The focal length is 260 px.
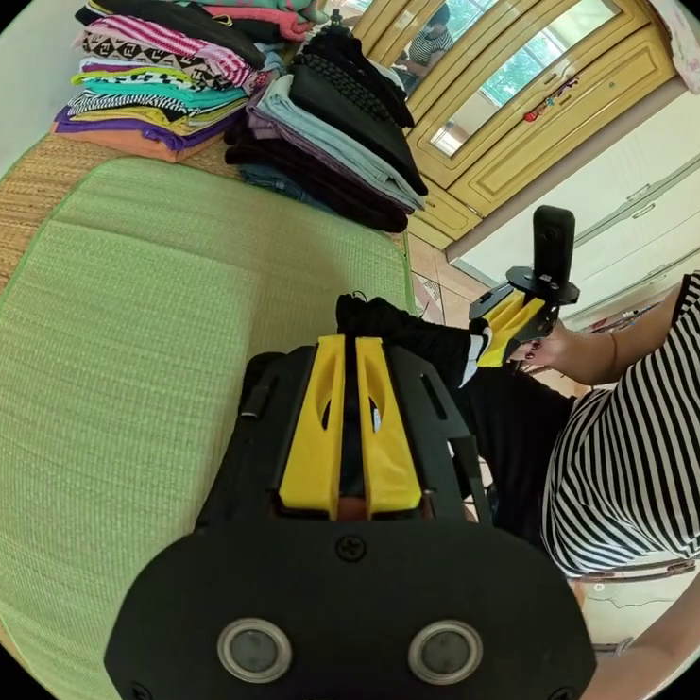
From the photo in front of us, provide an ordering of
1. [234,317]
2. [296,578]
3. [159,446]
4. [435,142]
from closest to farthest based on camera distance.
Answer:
[296,578] → [159,446] → [234,317] → [435,142]

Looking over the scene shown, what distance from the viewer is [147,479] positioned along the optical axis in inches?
12.01

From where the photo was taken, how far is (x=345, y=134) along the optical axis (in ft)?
1.574

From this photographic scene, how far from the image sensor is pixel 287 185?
58.7 cm

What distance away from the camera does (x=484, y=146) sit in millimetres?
1330

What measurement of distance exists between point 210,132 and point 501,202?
210.6cm

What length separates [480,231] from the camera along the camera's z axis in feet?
6.691

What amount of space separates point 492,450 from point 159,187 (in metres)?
1.005

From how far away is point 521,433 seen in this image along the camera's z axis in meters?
0.521

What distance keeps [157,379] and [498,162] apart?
7.226 ft

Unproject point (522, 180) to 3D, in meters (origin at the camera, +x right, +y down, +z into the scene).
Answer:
(1.323, -1.294, 1.516)

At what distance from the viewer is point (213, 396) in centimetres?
40.0

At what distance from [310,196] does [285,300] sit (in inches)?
12.34

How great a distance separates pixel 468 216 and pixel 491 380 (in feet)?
6.199

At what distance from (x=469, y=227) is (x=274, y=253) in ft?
6.900

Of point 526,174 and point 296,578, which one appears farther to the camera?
point 526,174

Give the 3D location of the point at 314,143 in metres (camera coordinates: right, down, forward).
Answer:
(-0.086, -0.483, 0.505)

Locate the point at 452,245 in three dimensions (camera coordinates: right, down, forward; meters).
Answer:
(1.006, -1.026, 2.357)

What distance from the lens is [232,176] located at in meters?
0.562

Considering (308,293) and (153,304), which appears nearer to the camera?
(153,304)

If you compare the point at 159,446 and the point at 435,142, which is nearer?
the point at 159,446

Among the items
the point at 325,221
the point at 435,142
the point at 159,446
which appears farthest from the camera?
the point at 435,142

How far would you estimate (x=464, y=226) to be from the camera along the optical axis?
2.040m
